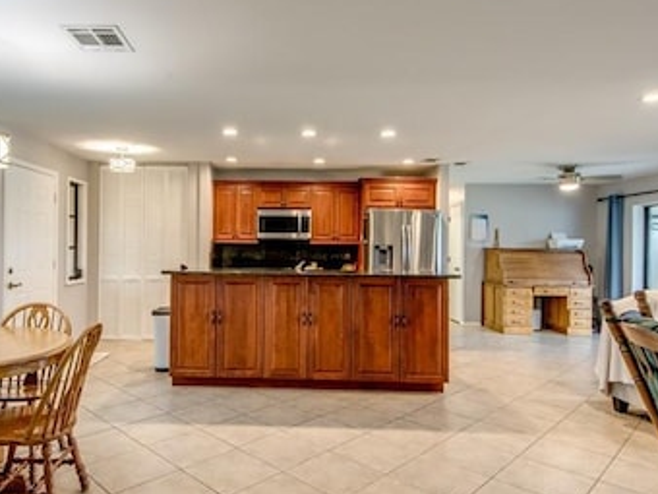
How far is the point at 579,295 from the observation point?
8042 mm

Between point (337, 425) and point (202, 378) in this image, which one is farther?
point (202, 378)

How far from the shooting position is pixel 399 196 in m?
6.98

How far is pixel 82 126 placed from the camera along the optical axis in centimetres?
438

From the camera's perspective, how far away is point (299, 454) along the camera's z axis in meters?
3.13

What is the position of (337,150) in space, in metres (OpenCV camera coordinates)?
(0.06, -1.15, 5.83)

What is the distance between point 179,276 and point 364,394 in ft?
6.55

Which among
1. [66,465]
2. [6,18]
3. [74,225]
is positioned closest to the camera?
[6,18]

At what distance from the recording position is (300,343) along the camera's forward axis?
14.8 ft

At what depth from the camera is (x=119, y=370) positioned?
4.84m

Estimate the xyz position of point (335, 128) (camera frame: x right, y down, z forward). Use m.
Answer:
(0.03, -1.14, 4.73)

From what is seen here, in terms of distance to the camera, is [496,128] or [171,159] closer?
[496,128]

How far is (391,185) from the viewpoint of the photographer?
6981 millimetres

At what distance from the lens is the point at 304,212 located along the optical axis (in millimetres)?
6894

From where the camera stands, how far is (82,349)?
2267mm

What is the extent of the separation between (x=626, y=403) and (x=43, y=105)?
525 cm

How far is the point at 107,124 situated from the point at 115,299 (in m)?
2.89

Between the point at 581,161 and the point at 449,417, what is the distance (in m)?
4.28

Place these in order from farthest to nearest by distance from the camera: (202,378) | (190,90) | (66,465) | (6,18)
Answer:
(202,378)
(190,90)
(66,465)
(6,18)

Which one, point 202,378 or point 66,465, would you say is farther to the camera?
point 202,378

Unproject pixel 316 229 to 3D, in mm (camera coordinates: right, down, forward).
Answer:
(-235, -256, 6979)

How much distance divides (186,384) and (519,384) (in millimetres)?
3200

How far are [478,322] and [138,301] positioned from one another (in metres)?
5.71
